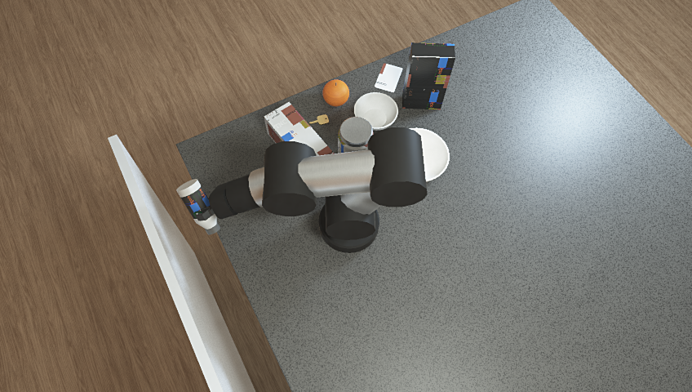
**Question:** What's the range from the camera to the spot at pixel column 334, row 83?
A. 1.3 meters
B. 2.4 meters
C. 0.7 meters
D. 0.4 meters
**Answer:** A

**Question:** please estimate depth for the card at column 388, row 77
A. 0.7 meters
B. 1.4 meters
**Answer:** B

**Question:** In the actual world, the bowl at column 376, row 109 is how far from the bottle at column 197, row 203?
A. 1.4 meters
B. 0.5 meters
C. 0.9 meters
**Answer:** B

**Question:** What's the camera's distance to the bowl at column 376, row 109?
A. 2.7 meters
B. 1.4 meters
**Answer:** B

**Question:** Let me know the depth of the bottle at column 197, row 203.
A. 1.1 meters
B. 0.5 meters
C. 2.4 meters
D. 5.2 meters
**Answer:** A

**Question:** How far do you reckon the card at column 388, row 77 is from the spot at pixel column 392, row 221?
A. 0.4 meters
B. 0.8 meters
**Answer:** A

